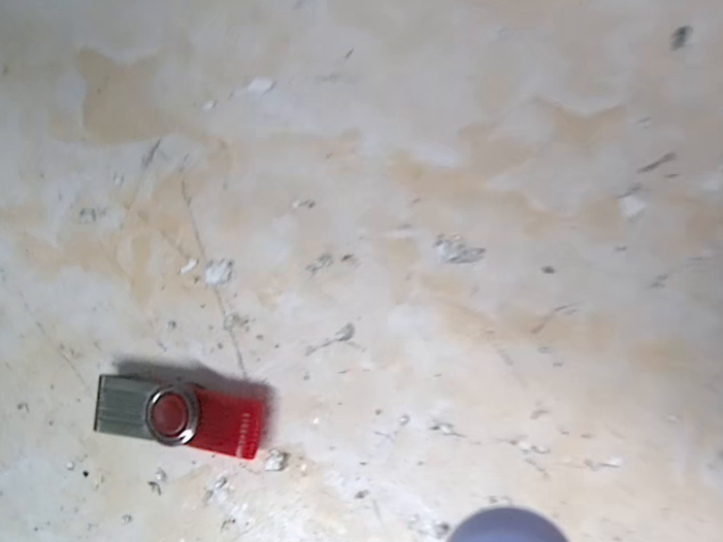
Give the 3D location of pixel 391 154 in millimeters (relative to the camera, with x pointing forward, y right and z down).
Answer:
(212, 11, -31)

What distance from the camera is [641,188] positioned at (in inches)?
7.37

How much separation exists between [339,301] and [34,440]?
112 mm

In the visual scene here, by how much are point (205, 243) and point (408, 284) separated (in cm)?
6.6

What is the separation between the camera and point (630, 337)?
0.183 metres

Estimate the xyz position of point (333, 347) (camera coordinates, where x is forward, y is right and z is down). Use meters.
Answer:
(0.211, -0.006, 0.022)

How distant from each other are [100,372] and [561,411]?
14.6 centimetres

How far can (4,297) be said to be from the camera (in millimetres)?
250

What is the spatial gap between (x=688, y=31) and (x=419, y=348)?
110mm

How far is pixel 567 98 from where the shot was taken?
197 millimetres

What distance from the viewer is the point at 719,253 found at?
0.585ft

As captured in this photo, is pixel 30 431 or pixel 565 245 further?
pixel 30 431

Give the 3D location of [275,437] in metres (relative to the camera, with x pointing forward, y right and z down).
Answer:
(0.214, -0.024, 0.048)

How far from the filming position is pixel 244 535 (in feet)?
0.703

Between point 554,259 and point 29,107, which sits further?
point 29,107

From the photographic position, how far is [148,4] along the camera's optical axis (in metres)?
0.242

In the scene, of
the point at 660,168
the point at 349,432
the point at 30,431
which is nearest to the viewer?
the point at 660,168

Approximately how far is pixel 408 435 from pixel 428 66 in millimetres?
100

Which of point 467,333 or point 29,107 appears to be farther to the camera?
point 29,107

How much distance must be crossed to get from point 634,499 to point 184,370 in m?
0.141

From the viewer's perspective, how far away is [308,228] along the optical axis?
0.218 metres

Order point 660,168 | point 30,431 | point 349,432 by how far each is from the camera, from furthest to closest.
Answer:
point 30,431 → point 349,432 → point 660,168

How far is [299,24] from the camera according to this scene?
22.5 centimetres
